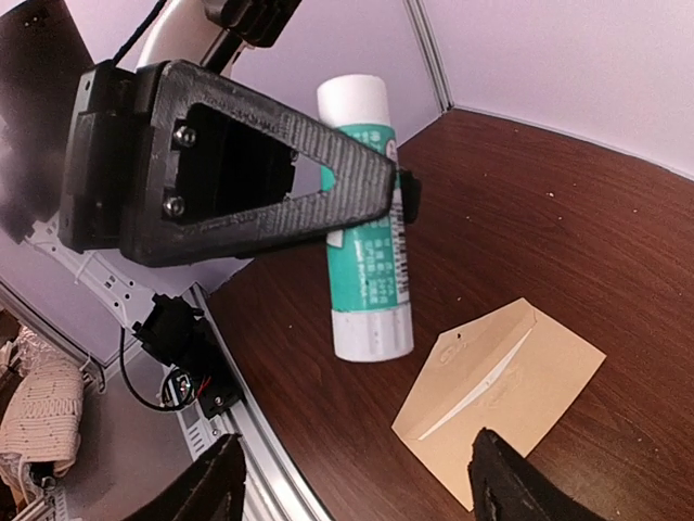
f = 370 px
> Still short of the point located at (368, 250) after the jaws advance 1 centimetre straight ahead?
Yes.
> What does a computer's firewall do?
It filters network traffic to block unwanted connections.
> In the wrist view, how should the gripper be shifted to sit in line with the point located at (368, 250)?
Right 0.2 centimetres / up 5.0 centimetres.
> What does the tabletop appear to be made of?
It looks like dark brown wood.
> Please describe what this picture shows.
A black robot gripper holds up a teal and white tube above a dark wooden table, where a folded brown piece of paper or an envelope is lying.
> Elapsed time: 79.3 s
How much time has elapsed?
79.3 seconds
